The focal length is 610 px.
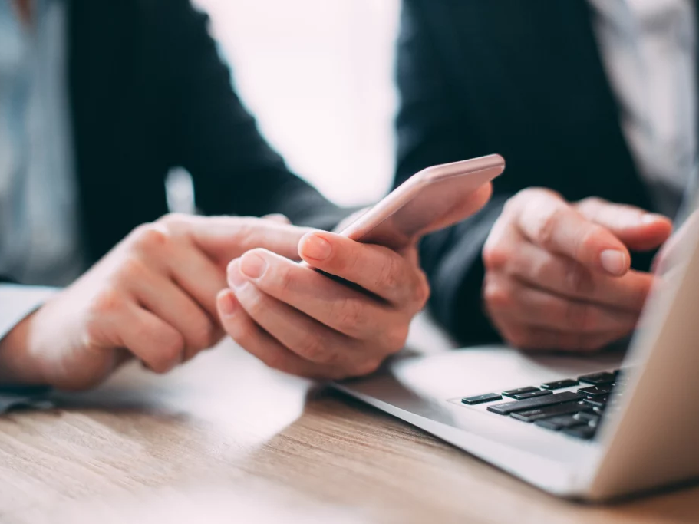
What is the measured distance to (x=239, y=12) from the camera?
2.18 meters

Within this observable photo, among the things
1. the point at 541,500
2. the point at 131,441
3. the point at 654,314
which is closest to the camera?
the point at 654,314

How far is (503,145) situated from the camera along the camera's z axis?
0.91 meters

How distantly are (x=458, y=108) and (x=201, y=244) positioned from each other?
1.95ft

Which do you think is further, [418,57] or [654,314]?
[418,57]

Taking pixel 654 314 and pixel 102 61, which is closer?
pixel 654 314

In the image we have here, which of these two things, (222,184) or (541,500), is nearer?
(541,500)

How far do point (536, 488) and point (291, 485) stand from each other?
0.11 meters

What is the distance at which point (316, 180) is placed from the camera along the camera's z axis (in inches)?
89.4

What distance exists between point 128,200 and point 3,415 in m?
0.49

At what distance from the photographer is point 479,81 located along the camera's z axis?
90cm

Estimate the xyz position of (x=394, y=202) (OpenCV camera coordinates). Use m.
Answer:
(0.02, -0.03, 0.32)

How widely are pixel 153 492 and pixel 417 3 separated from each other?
2.83 feet

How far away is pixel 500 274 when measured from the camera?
56 centimetres

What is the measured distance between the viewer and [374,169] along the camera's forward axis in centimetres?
240

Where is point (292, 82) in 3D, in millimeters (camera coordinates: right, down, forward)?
(-210, -663, 2240)

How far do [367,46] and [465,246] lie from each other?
1963 millimetres

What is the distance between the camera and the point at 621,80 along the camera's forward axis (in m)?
0.87

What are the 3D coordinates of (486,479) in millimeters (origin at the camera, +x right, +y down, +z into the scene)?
(60, 96, 269)

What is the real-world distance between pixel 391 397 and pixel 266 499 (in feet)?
0.47

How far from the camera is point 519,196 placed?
567 millimetres

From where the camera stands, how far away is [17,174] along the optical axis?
818mm

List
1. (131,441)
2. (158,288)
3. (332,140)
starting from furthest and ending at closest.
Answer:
(332,140), (158,288), (131,441)
